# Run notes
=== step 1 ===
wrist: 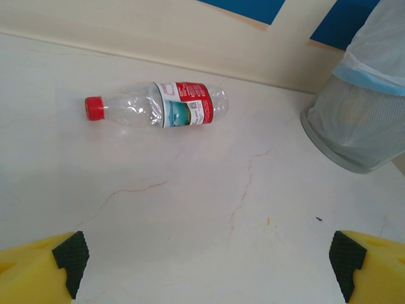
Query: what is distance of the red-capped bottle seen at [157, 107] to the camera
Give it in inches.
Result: 14.1
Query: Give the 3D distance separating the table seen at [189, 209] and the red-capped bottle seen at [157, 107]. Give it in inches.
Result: 5.9
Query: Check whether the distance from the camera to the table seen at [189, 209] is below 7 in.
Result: no
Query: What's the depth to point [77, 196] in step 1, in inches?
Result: 10.9
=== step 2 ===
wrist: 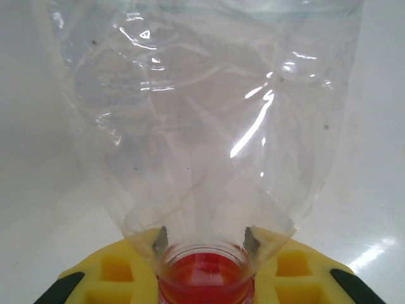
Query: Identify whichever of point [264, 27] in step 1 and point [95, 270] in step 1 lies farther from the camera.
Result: point [264, 27] in step 1
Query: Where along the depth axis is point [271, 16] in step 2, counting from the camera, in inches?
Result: 7.6
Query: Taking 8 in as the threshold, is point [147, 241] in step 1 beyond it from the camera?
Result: yes
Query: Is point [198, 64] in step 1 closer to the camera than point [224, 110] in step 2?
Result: no
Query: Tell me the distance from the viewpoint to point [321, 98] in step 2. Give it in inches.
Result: 7.6
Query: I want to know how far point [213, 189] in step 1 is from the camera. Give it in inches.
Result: 14.1
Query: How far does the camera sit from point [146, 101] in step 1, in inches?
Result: 13.9
